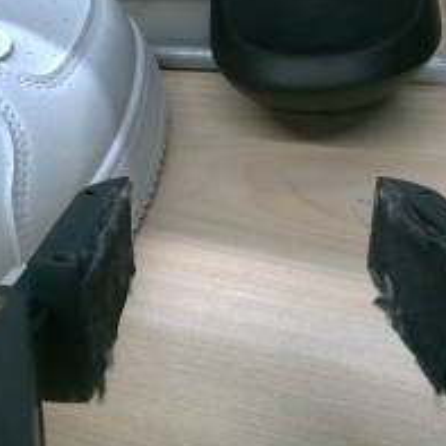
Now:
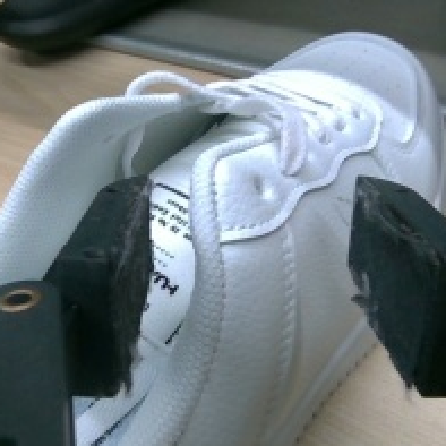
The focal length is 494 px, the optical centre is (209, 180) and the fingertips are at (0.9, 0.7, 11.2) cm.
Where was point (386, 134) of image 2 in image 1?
[12, 68]
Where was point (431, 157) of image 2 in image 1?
[93, 91]
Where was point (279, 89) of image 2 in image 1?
out of view
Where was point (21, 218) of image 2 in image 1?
out of view
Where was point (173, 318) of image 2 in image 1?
out of view
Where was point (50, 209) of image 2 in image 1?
out of view
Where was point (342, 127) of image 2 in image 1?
out of view
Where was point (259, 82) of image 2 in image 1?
out of view
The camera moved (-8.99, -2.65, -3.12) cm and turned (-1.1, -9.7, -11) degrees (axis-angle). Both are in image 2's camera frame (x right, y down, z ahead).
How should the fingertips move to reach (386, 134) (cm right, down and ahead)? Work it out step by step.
Match in image 1: (12, 68)
Lens distortion: small
Without the rotation = (12, 68) rotated by (1.1, 9.7, 11) degrees = (127, 37)
Parallax in x = 127 - 386 = -259 px
Pixels from centre = 127 - 209 = -82 px
Depth = (focal length * move right - pixels from centre * move ahead) / parallax = (494 * (-8.99) - (-82) * (-3.12)) / (-259) = (-4441.06 - 255.84) / (-259) = -4696.9 / (-259) = 18.1 cm
Right of the camera = (x - centre x) * depth / focal length = (386 - 209) * 18.1 / 494 = 6.5 cm
Down from the camera = (y - centre y) * depth / focal length = (134 - 180) * 18.1 / 494 = -1.7 cm
From the fingertips = (right, down, depth) - fingertips = (6.5, -1.7, 18.1) - (0.9, 0.7, 11.2) = (5.6, -2.4, 6.9) cm
Would closing now pinch that exact spot? no
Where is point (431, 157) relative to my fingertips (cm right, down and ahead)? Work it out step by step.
Match in image 1: (93, 91)
Lens distortion: small
Without the rotation = (93, 91) rotated by (1.1, 9.7, 11) degrees = (197, 71)
Parallax in x = 197 - 431 = -234 px
Pixels from centre = 197 - 209 = -12 px
Depth = (focal length * move right - pixels from centre * move ahead) / parallax = (494 * (-8.99) - (-12) * (-3.12)) / (-234) = (-4441.06 - 37.44) / (-234) = -4478.5 / (-234) = 19.1 cm
Right of the camera = (x - centre x) * depth / focal length = (431 - 209) * 19.1 / 494 = 8.6 cm
Down from the camera = (y - centre y) * depth / focal length = (157 - 180) * 19.1 / 494 = -0.9 cm
From the fingertips = (right, down, depth) - fingertips = (8.6, -0.9, 19.1) - (0.9, 0.7, 11.2) = (7.7, -1.6, 7.9) cm
Would closing now pinch that exact spot? no
